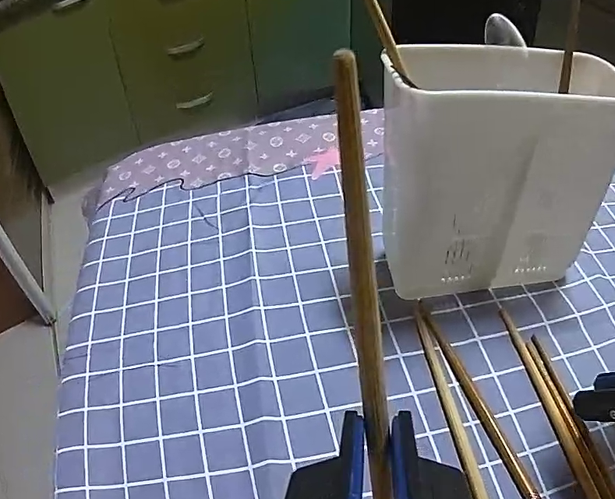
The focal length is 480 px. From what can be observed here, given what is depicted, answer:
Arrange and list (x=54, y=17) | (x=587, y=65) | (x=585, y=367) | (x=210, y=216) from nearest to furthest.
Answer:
(x=587, y=65), (x=585, y=367), (x=210, y=216), (x=54, y=17)

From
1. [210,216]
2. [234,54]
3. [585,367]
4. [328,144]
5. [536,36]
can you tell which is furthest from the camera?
[234,54]

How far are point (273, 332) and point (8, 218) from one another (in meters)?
1.224

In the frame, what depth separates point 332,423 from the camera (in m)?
0.262

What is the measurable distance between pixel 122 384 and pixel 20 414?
1.076 metres

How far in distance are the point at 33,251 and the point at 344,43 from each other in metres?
1.356

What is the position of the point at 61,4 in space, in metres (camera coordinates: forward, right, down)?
(1.227, -0.791, -0.787)

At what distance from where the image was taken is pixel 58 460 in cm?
25.6

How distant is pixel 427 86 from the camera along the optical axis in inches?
10.08

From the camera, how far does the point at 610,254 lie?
0.335 m

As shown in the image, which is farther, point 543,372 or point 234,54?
point 234,54

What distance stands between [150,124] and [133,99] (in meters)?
0.129

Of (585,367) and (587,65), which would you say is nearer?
(587,65)

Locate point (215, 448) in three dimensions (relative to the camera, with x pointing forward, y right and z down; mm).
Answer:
(258, -56, 113)

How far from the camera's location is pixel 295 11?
160.8 cm

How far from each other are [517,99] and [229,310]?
0.226 metres

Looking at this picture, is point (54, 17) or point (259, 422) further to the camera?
point (54, 17)

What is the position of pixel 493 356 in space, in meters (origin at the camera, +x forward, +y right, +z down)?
(0.282, 0.117, 0.067)

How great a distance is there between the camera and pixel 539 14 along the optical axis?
2.982ft

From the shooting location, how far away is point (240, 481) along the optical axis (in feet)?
0.794

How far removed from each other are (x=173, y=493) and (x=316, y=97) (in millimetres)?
1854

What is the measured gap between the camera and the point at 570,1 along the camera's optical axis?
81.2 cm

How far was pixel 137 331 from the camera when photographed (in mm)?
323
